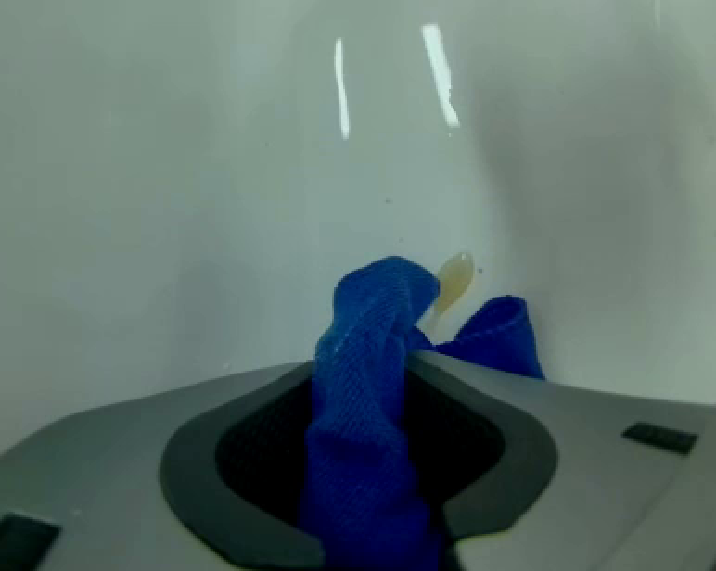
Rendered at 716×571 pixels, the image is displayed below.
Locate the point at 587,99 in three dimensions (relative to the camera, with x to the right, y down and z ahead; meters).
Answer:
(0.108, -0.079, 0.089)

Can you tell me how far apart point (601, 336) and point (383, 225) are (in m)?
0.118

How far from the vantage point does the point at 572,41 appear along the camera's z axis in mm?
82

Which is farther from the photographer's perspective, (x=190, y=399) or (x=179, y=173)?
(x=179, y=173)

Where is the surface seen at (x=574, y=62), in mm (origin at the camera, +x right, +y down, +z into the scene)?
(105, -98, 85)

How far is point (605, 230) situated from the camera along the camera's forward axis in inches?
4.01

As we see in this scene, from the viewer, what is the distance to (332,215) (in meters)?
0.103

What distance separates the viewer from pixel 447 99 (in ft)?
0.306

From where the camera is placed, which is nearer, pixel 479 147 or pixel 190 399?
pixel 190 399

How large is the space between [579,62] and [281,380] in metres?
0.184

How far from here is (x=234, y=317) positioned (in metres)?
0.115

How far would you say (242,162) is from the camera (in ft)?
0.327

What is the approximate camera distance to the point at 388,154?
98mm

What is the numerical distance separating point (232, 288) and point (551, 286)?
0.134 m

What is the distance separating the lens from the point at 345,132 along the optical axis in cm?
9.5

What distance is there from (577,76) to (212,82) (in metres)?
0.169

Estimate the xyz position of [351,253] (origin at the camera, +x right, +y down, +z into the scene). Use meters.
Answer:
(-0.002, -0.012, 0.106)

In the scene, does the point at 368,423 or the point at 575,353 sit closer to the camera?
the point at 368,423

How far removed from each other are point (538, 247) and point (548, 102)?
6.4 centimetres

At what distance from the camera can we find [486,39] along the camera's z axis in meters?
0.086

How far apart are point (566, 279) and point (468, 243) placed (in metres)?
0.049
